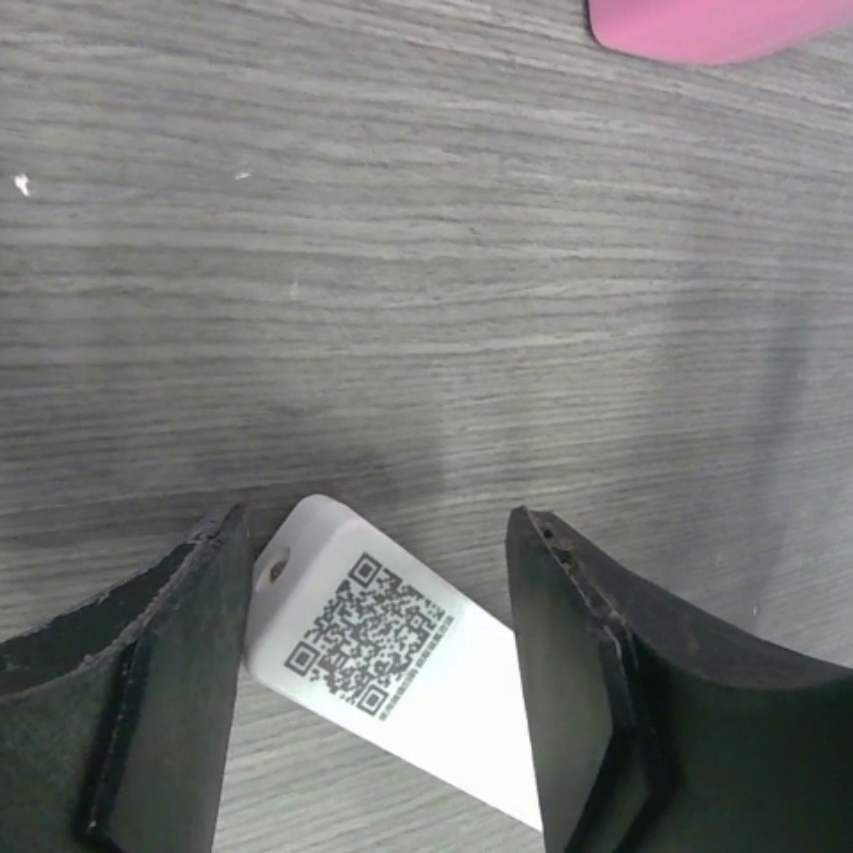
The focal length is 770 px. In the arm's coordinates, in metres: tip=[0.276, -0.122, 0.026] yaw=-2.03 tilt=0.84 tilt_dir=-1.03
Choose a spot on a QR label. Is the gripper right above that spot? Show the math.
QR label: at (374, 635)
Where the gripper would land: (350, 501)
Gap right in the image ≈ -0.006 m, ignoring height (the point only appears right of the landing spot because of the viewpoint)
Gap up in the image ≈ -0.022 m
Image right, in the arm's axes = (cos(yaw), sin(yaw)) = (cos(-2.03), sin(-2.03)) = (-0.443, -0.896)
Image up, in the arm's axes = (-sin(yaw), cos(yaw)) = (0.896, -0.443)
Move = gap right × image right + gap up × image up = -0.006 × (-0.443, -0.896) + (-0.022) × (0.896, -0.443) = (-0.017, 0.015) m
New position = tip + move = (0.276, -0.122) + (-0.017, 0.015) = (0.259, -0.107) m
Distance to move = √((-0.017)² + 0.015²) = 0.023 m
Lined up (within 0.02 m)? 0.023 ≥ 0.02, so no
